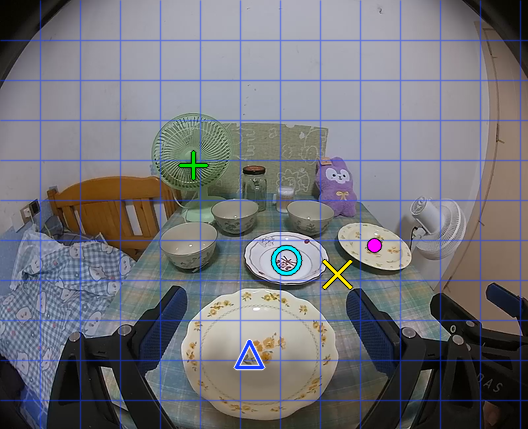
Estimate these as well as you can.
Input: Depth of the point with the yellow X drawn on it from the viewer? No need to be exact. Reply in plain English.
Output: It's 0.42m away.
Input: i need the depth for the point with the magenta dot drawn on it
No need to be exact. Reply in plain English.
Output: It's roughly 0.51m from the lens.
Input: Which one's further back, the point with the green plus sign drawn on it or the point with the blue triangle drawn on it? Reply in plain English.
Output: I'd go with the point with the green plus sign drawn on it.
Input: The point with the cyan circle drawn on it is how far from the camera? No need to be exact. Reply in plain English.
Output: 0.45m, roughly.
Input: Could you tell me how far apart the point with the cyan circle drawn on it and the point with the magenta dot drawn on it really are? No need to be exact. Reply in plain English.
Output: About 0.26m apart.
